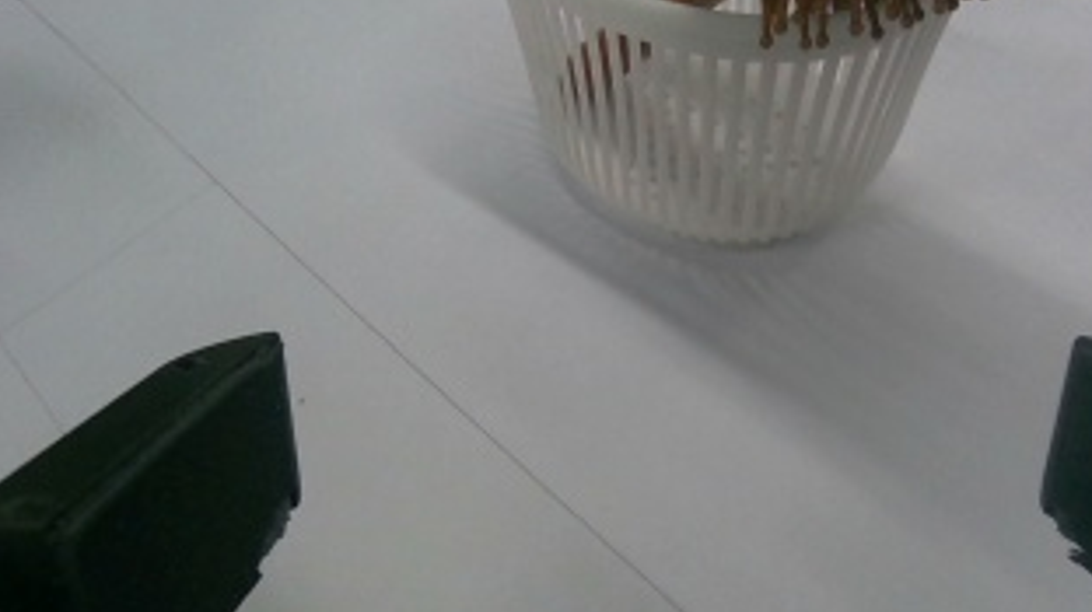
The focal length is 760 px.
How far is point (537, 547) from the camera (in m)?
0.211
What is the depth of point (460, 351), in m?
0.247
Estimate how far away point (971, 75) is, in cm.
29.0
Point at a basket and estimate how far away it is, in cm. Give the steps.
Location: (719, 138)
Endpoints: (530, 73), (922, 73)
Size in the image = 922 - 530 = 392 px
Real size ≈ 11.5 cm
Distance = focal length × real size / size in the image = 760 × 11.5 / 392 = 22.3 cm
